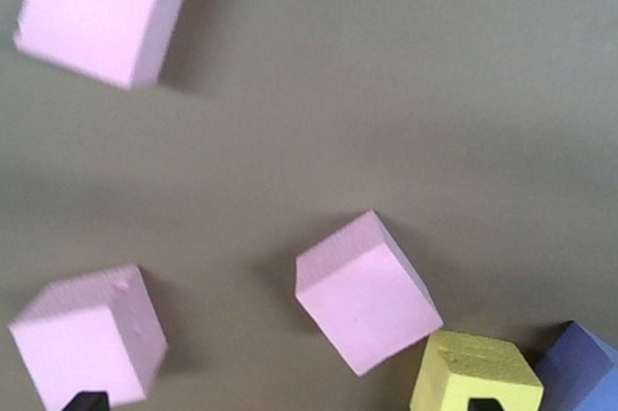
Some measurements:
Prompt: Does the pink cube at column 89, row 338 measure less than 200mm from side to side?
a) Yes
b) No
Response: a

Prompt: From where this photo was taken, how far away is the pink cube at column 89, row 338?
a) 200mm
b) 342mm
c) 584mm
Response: b

